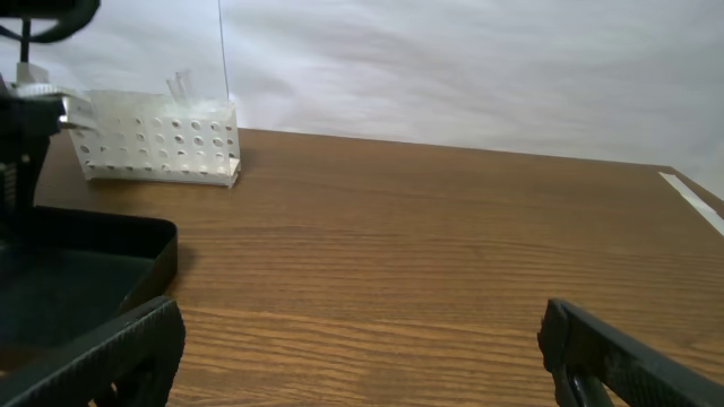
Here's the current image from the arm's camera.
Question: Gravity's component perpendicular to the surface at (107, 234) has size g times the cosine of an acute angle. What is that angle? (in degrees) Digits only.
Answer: 83

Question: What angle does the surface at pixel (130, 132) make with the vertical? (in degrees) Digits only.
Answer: 2

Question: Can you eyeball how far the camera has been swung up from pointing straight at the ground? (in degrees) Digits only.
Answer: 57

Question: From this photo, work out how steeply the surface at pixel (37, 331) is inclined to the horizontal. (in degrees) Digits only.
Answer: 1

